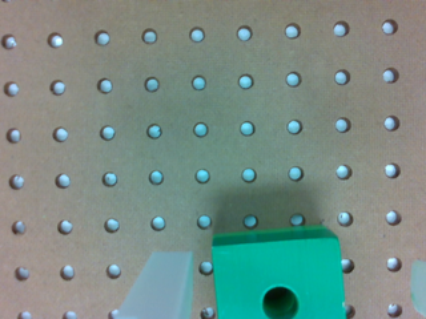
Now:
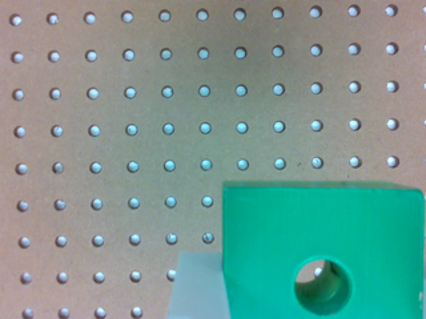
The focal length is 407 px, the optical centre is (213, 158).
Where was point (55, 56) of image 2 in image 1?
[13, 89]
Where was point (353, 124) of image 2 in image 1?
[389, 170]
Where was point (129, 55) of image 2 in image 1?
[106, 86]
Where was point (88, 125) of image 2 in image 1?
[55, 174]
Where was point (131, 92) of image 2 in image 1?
[108, 132]
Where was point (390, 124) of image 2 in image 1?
out of view
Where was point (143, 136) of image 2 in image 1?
[124, 187]
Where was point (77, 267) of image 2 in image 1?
out of view
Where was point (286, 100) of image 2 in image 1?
[305, 140]
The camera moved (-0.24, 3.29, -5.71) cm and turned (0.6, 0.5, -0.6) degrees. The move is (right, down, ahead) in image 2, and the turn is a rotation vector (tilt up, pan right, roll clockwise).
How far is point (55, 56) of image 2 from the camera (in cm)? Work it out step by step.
In image 1: (13, 89)
Lens distortion: small
Corrected for the turn = (13, 89) rotated by (-0.6, -0.5, 0.6) degrees = (10, 91)
Parallax in x = 10 - 55 = -45 px
Pixels from centre = 10 - 213 = -203 px
Depth = (focal length * move right - pixels from centre * move ahead) / parallax = (407 * (-0.24) - (-203) * (-5.71)) / (-45) = (-97.68 - 1159.13) / (-45) = -1256.81 / (-45) = 27.9 cm
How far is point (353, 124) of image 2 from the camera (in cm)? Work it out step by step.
In image 1: (389, 170)
Lens distortion: small
Corrected for the turn = (389, 170) rotated by (-0.6, -0.5, 0.6) degrees = (385, 176)
Parallax in y = 176 - 124 = 52 px
Pixels from centre = 176 - 158 = 18 px
Depth = (focal length * move down - pixels from centre * move ahead) / parallax = (407 * 3.29 - 18 * (-5.71)) / 52 = (1339.03 - (-102.78)) / 52 = 1441.81 / 52 = 27.7 cm
